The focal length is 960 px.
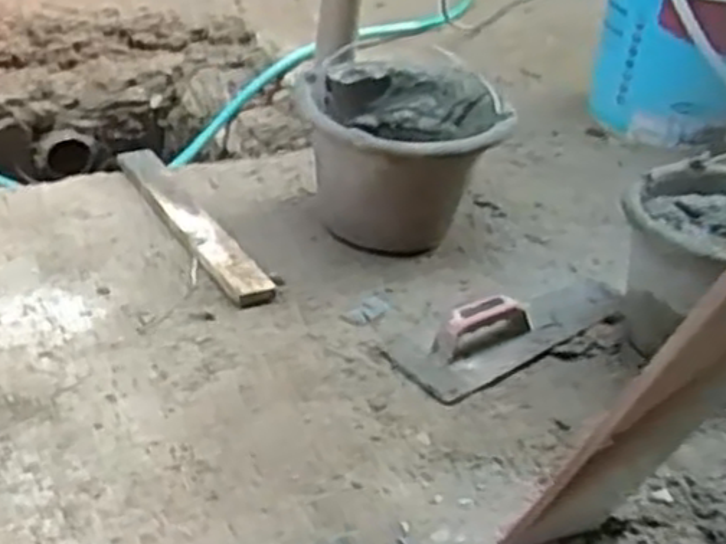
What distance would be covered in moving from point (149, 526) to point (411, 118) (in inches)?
27.27

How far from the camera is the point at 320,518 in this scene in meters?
0.764

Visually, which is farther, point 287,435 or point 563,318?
point 563,318

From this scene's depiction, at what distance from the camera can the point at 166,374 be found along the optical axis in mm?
909

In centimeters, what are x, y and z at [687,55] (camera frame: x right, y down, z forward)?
(46.4, -31.1, 149.5)

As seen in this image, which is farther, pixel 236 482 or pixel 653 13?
pixel 653 13

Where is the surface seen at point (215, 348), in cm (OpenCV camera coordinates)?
(-15.1, 7.8, 95.5)

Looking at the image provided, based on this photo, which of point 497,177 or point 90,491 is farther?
point 497,177

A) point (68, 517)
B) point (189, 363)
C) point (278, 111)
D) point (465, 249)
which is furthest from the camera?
point (278, 111)

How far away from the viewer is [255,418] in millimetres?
868

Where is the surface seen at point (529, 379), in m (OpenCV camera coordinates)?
(0.164, 0.110, 0.986)

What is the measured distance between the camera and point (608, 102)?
5.403ft

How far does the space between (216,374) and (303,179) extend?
47.3cm

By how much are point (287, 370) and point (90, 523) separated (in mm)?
276

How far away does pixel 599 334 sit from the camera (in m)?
1.053

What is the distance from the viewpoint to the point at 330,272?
112.4cm

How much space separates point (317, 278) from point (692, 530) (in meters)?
0.475

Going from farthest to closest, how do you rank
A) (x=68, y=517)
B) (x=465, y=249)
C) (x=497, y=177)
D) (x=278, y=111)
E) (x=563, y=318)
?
(x=278, y=111)
(x=497, y=177)
(x=465, y=249)
(x=563, y=318)
(x=68, y=517)

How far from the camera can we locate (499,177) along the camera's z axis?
1.421 meters

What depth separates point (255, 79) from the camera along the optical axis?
5.801 feet

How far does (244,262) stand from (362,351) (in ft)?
0.605

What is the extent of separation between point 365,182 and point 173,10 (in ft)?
3.589

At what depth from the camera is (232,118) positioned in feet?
5.684
